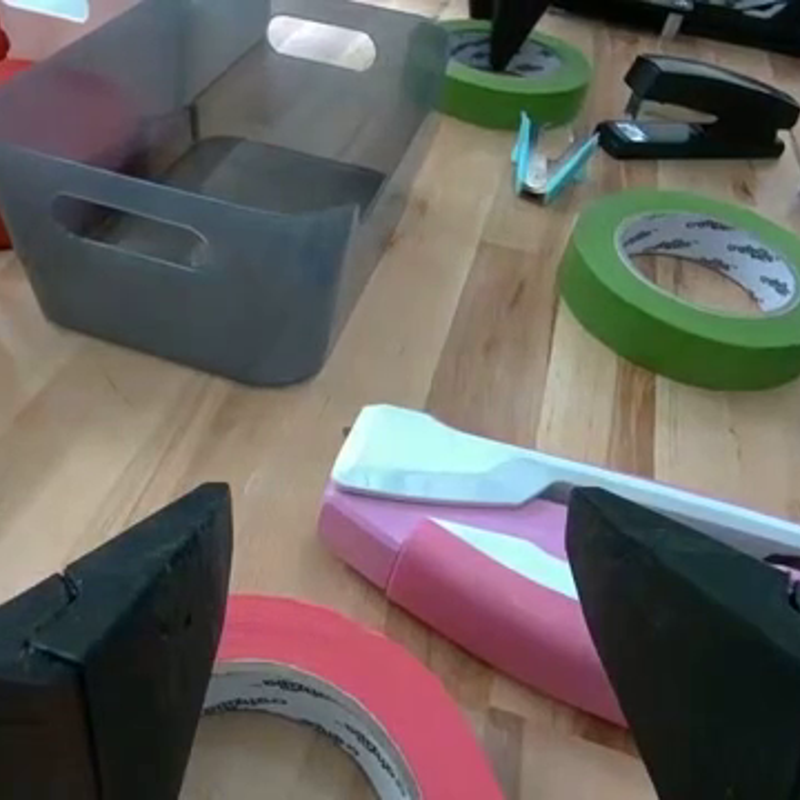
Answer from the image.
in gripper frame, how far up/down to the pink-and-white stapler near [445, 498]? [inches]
Move the gripper 1.6 in down.
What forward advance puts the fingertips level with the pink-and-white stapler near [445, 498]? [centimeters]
About 8.8 cm along the axis.
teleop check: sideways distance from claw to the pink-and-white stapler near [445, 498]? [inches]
0.8 in right or so.
